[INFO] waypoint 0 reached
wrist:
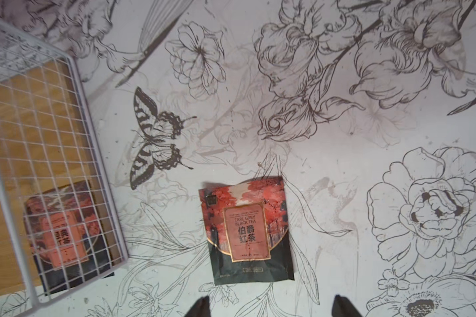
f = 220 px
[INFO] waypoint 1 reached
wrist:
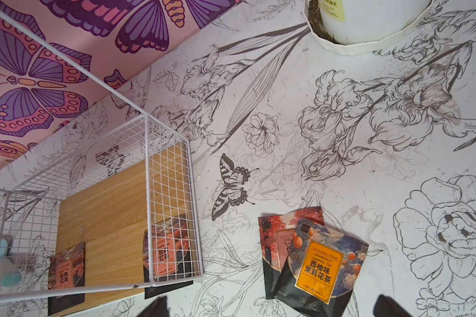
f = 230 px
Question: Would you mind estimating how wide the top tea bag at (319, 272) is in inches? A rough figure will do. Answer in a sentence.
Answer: Edge to edge, the top tea bag at (319, 272) spans 3 inches.

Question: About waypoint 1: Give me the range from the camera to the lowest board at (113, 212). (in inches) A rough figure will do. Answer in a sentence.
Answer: The z-distance from the camera to the lowest board at (113, 212) is 15 inches.

